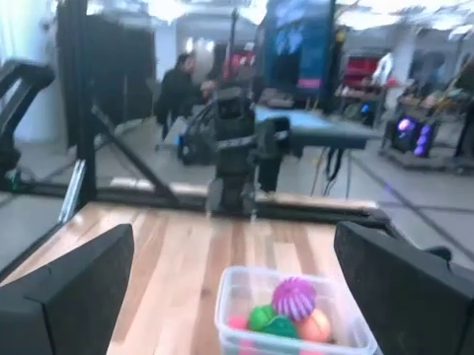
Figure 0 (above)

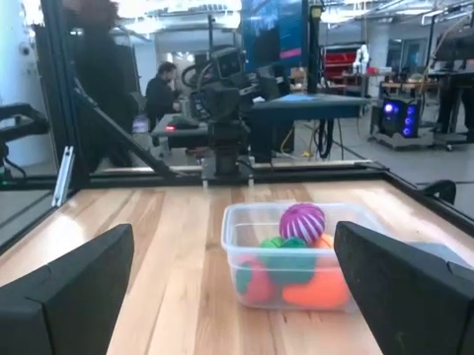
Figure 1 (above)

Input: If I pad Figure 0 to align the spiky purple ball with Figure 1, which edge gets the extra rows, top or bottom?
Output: bottom
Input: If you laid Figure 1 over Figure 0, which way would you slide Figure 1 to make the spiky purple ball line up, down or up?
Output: down
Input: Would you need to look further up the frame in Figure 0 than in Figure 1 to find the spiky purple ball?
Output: no
